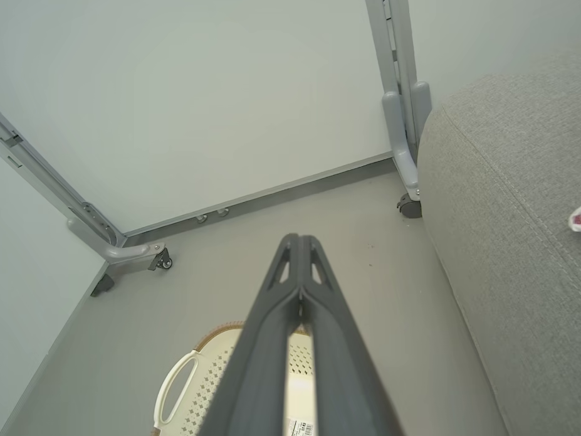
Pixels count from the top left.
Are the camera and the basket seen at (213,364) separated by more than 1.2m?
No.
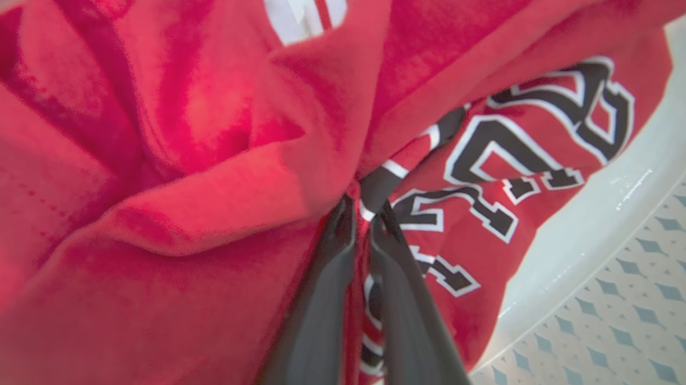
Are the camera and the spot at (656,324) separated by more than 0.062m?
Yes.
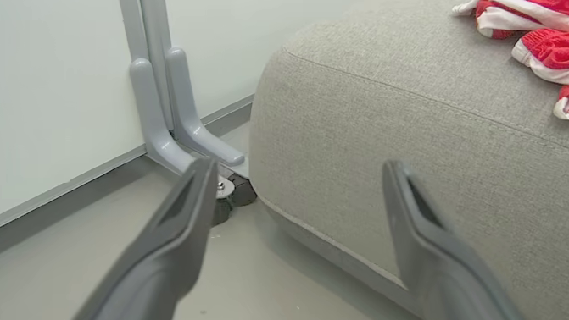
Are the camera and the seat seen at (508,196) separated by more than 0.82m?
No.
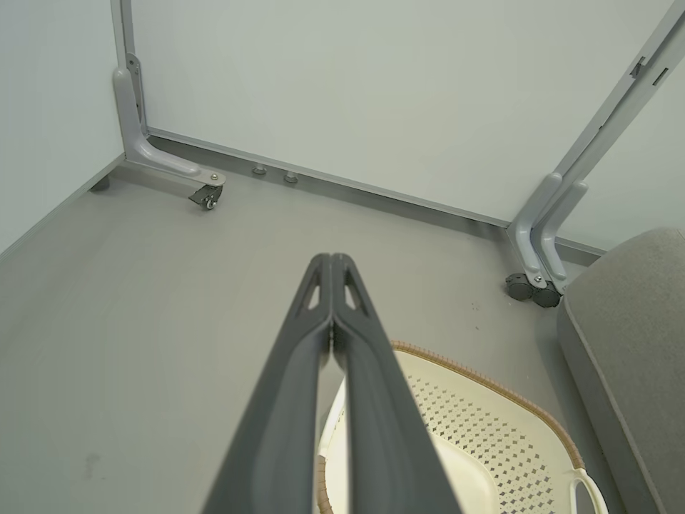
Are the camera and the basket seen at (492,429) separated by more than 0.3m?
Yes.
